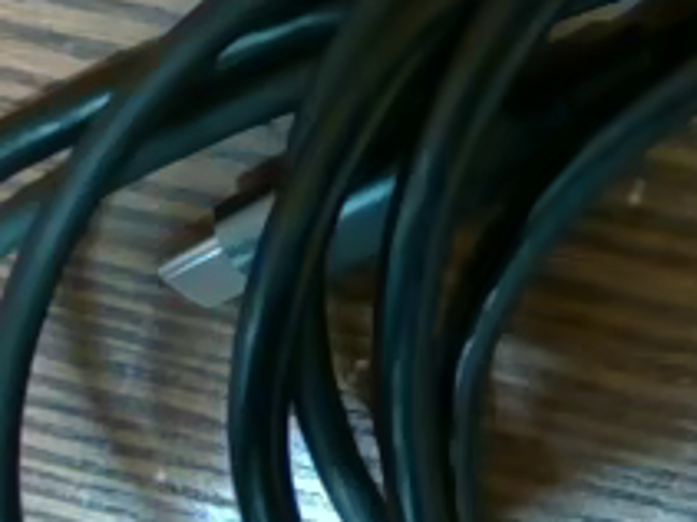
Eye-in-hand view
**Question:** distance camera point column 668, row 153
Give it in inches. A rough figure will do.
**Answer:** 4 inches

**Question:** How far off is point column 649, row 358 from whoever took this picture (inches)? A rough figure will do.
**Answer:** 4 inches

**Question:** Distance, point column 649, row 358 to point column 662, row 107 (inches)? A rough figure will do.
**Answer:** 1 inch

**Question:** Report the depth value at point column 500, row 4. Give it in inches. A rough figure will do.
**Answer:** 3 inches

